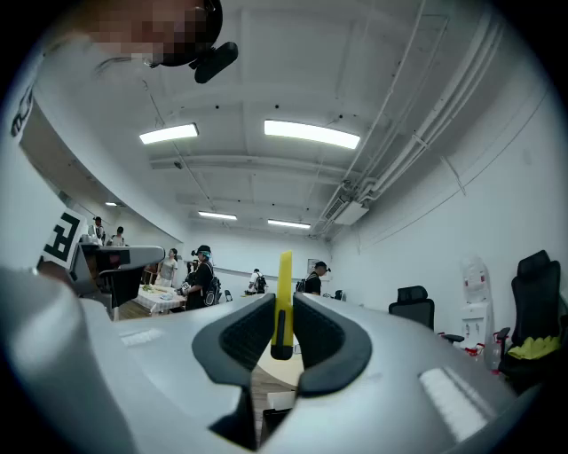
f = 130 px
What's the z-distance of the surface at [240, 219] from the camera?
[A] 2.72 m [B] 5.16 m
[B] 5.16 m
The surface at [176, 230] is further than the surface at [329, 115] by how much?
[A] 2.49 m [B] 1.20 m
[A] 2.49 m
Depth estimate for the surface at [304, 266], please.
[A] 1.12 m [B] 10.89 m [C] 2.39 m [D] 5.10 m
[D] 5.10 m
